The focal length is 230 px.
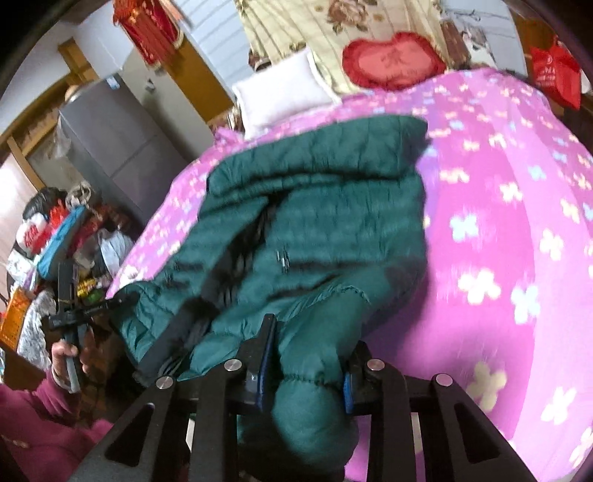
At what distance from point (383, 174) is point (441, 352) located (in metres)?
0.218

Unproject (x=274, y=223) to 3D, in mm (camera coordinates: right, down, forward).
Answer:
(-34, -55, 318)

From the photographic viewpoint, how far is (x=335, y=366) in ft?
0.252

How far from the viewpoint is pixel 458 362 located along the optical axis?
14.0 centimetres

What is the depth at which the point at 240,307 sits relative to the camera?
241 mm

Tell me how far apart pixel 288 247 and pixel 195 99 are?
1662mm

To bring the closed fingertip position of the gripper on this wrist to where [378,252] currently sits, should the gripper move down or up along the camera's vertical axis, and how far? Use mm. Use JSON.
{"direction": "up", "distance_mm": 47}

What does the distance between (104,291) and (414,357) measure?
61.92 inches

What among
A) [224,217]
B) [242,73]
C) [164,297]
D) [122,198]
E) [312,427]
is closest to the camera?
[312,427]

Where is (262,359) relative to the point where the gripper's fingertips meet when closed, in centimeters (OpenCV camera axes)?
(-1.5, 0.0, -4.9)

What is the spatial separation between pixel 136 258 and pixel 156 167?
996 mm

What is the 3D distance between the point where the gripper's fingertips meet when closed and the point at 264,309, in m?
0.096

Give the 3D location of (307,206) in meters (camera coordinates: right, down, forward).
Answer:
(0.013, -0.079, 0.310)

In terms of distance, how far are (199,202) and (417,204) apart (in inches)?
23.98

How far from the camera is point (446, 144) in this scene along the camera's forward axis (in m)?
0.301

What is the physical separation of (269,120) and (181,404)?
97.2 centimetres

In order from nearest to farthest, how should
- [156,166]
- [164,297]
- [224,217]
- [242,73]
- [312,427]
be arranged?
[312,427]
[164,297]
[224,217]
[242,73]
[156,166]

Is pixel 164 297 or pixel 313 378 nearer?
pixel 313 378

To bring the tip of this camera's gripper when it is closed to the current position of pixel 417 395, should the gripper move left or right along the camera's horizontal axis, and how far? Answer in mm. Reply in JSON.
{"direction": "right", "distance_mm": 40}

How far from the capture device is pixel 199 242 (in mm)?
392

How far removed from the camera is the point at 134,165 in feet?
3.714

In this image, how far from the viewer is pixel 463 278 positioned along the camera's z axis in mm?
178

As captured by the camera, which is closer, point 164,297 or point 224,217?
point 164,297

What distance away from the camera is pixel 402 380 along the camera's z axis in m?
0.065

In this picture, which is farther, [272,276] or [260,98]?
[260,98]

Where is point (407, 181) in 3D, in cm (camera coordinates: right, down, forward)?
(13.8, -10.3, 25.4)

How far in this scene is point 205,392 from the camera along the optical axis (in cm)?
6.1
